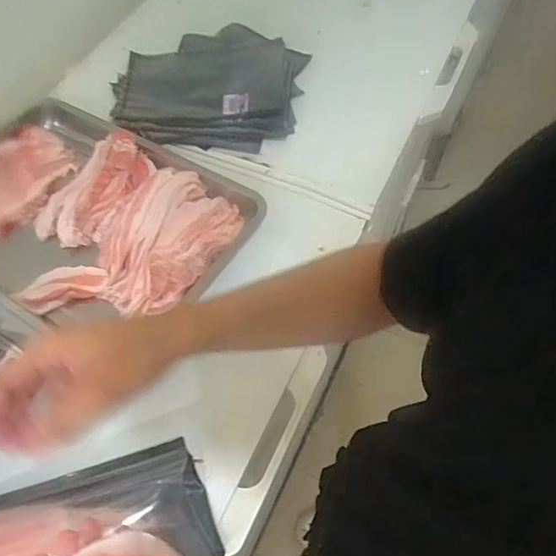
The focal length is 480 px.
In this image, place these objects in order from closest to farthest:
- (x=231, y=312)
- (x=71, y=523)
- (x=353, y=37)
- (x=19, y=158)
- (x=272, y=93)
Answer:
(x=231, y=312) < (x=71, y=523) < (x=19, y=158) < (x=272, y=93) < (x=353, y=37)

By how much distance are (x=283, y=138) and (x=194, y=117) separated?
0.533 ft

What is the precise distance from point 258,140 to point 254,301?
489 mm

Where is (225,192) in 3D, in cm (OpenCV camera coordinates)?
(-8.1, -12.7, 73.6)

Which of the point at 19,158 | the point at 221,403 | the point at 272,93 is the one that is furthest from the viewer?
the point at 272,93

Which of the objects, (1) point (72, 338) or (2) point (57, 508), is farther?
(2) point (57, 508)

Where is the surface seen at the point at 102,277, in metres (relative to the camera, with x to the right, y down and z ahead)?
(-0.246, -0.001, 0.658)

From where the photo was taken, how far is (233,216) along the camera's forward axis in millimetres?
698

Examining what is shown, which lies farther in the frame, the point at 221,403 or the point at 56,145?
the point at 56,145

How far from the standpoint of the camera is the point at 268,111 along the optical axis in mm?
855

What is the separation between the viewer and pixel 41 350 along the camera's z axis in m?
0.325

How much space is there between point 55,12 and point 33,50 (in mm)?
137

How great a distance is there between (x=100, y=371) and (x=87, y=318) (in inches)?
13.12

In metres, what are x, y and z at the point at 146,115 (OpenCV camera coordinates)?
(-0.231, -0.281, 0.849)

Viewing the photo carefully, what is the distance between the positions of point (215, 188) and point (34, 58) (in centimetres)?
91.1

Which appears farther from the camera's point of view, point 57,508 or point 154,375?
point 57,508

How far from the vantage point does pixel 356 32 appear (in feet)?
3.528

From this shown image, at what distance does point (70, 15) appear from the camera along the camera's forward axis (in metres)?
1.221

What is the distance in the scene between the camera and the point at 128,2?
119.8cm

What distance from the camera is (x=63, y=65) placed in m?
1.331

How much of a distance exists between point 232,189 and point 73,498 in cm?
46.7

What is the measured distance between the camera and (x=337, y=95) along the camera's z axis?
127.4 centimetres

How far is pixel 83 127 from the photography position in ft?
2.685
